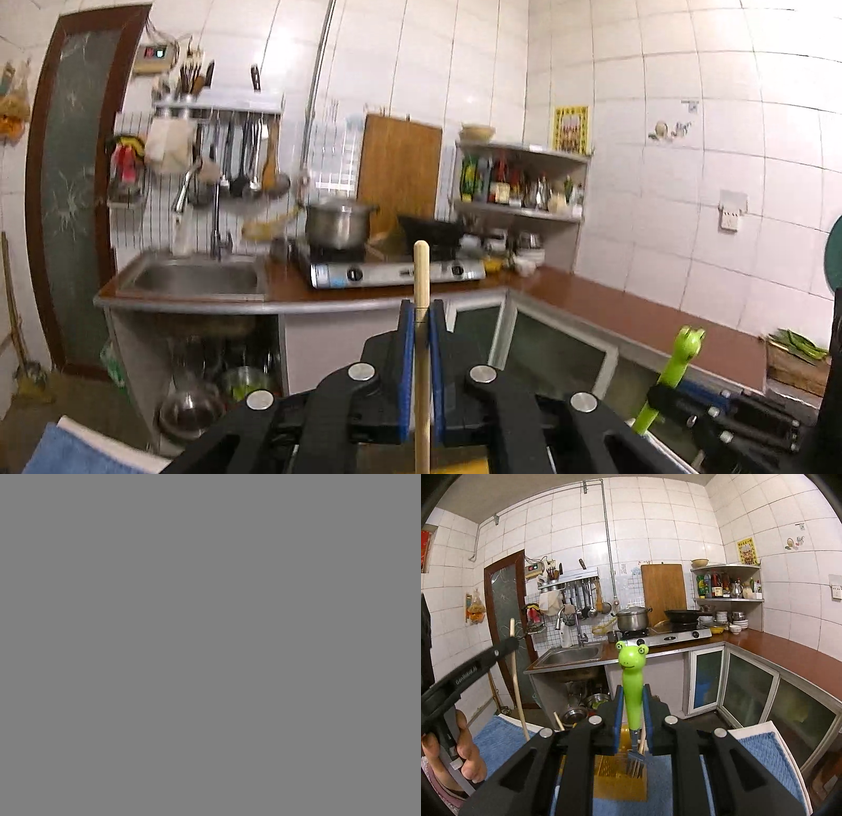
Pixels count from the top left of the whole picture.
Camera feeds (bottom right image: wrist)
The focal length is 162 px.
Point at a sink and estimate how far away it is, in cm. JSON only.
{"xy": [571, 655], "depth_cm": 121.1}
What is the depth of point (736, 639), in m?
1.09
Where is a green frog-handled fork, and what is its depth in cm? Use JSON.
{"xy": [631, 681], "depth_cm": 11.2}
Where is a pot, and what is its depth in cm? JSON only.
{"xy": [633, 621], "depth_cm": 117.1}
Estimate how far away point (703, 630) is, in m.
1.14
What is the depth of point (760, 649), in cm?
83.2
